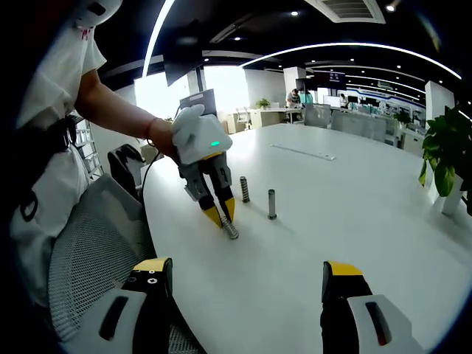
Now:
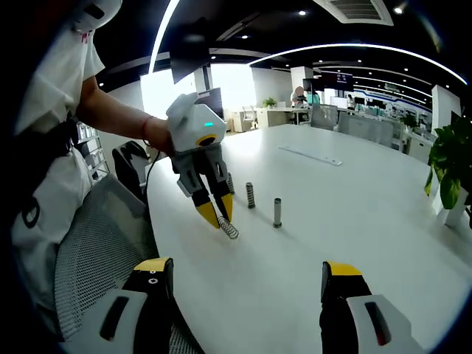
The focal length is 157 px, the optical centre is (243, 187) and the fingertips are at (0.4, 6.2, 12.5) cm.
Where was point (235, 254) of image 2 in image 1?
[235, 252]
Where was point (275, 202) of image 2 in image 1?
[269, 193]
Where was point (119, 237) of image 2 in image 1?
[115, 236]
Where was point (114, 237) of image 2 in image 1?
[110, 236]
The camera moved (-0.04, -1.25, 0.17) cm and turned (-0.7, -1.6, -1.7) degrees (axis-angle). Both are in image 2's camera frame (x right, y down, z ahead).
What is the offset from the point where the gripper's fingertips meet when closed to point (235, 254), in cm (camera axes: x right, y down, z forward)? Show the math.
In image 1: (235, 252)
Lens distortion: small
Without the rotation = (235, 252) rotated by (0.7, 1.6, 1.7) degrees = (238, 249)
Disparity in y = 249 - 254 = -5 px, too small to triangulate
Depth by eye ≈ 23.6 cm
Right of the camera ≈ -1.2 cm
Down from the camera ≈ 10.8 cm
Offset = (right, down, depth) - fingertips = (-1.2, 10.8, 23.6) - (0.4, 6.2, 12.5) = (-1.6, 4.6, 11.1) cm
Is that point where the fingertips would close? no
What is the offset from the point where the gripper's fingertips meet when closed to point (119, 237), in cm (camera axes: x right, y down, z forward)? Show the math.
In image 1: (115, 236)
Lens distortion: too large to triangulate
Depth by eye ≈ 22.3 cm
Right of the camera ≈ -23.9 cm
Down from the camera ≈ 9.7 cm
Offset = (right, down, depth) - fingertips = (-23.9, 9.7, 22.3) - (0.4, 6.2, 12.5) = (-24.3, 3.5, 9.8) cm
Is that point where the fingertips would close? no
